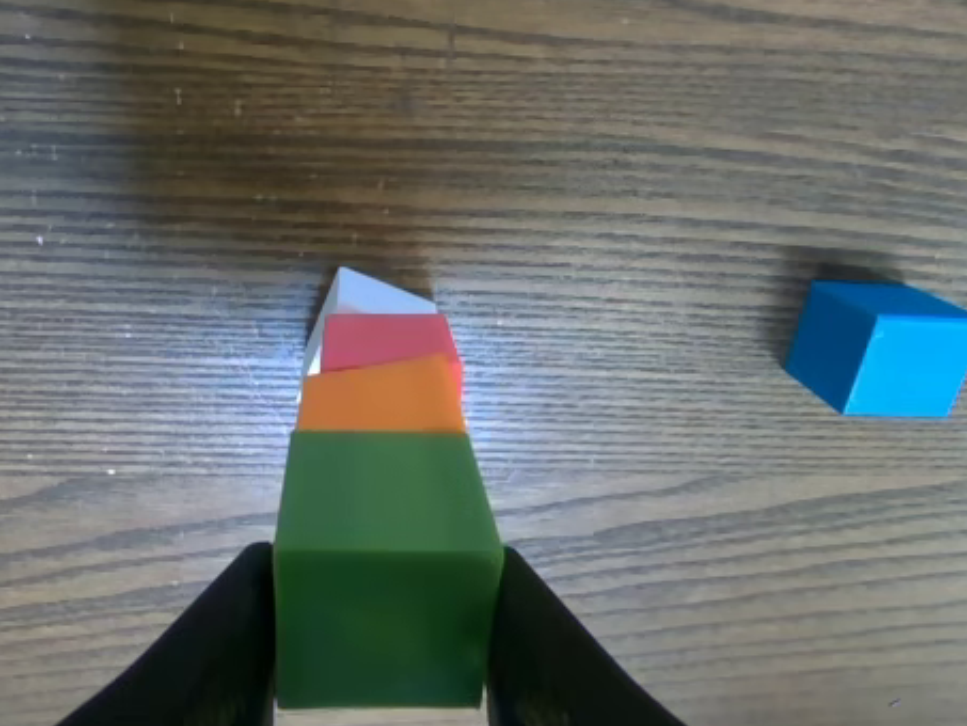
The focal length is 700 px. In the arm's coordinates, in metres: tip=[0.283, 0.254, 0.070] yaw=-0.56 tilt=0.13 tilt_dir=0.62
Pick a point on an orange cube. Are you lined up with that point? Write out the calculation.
Orange cube: at (383, 402)
Going straight down, the gripper lands at: (387, 578)
Error right in the picture ≈ 0.000 m
Error up in the picture ≈ 0.019 m
Picture right, in the arm's axes = (cos(yaw), sin(yaw)) = (cos(-0.56), sin(-0.56)) = (0.847, -0.531)
Picture up, in the arm's axes = (-sin(yaw), cos(yaw)) = (0.531, 0.847)
Move = error right × picture right + error up × picture up = 0.000 × (0.847, -0.531) + 0.019 × (0.531, 0.847) = (0.010, 0.016) m
Target = tip + move = (0.283, 0.254) + (0.010, 0.016) = (0.293, 0.270) m
Length of the move = √(0.010² + 0.016²) = 0.019 m
Lined up (within 0.02 m)? 0.019 < 0.02, so yes
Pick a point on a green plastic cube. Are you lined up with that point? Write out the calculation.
Green plastic cube: at (385, 560)
Going straight down, the gripper lands at: (387, 578)
Error right in the picture ≈ -0.001 m
Error up in the picture ≈ 0.015 m
Picture right, in the arm's axes = (cos(yaw), sin(yaw)) = (cos(-0.56), sin(-0.56)) = (0.847, -0.531)
Picture up, in the arm's axes = (-sin(yaw), cos(yaw)) = (0.531, 0.847)
Move = error right × picture right + error up × picture up = -0.001 × (0.847, -0.531) + 0.015 × (0.531, 0.847) = (0.007, 0.013) m
Target = tip + move = (0.283, 0.254) + (0.007, 0.013) = (0.290, 0.267) m
Length of the move = √(0.007² + 0.013²) = 0.015 m
Lined up (within 0.02 m)? 0.015 < 0.02, so yes
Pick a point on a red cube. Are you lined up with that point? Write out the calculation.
Red cube: at (389, 342)
Going straight down, the gripper lands at: (387, 578)
Error right in the picture ≈ 0.002 m
Error up in the picture ≈ 0.020 m
Picture right, in the arm's axes = (cos(yaw), sin(yaw)) = (cos(-0.56), sin(-0.56)) = (0.847, -0.531)
Picture up, in the arm's axes = (-sin(yaw), cos(yaw)) = (0.531, 0.847)
Move = error right × picture right + error up × picture up = 0.002 × (0.847, -0.531) + 0.020 × (0.531, 0.847) = (0.012, 0.016) m
Target = tip + move = (0.283, 0.254) + (0.012, 0.016) = (0.295, 0.270) m
Length of the move = √(0.012² + 0.016²) = 0.02000 m
Lined up (within 0.02 m)? 0.02000 ≥ 0.02, so no
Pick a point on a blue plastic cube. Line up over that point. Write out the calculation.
Blue plastic cube: at (884, 344)
Going straight down, the gripper lands at: (387, 578)
Error right in the picture ≈ 0.115 m
Error up in the picture ≈ 0.013 m
Picture right, in the arm's axes = (cos(yaw), sin(yaw)) = (cos(-0.56), sin(-0.56)) = (0.847, -0.531)
Picture up, in the arm's axes = (-sin(yaw), cos(yaw)) = (0.531, 0.847)
Move = error right × picture right + error up × picture up = 0.115 × (0.847, -0.531) + 0.013 × (0.531, 0.847) = (0.104, -0.050) m
Target = tip + move = (0.283, 0.254) + (0.104, -0.050) = (0.387, 0.204) m
Length of the move = √(0.104² + (-0.050)²) = 0.115 m
Lined up already (within 0.02 m)? 0.115 ≥ 0.02, so no
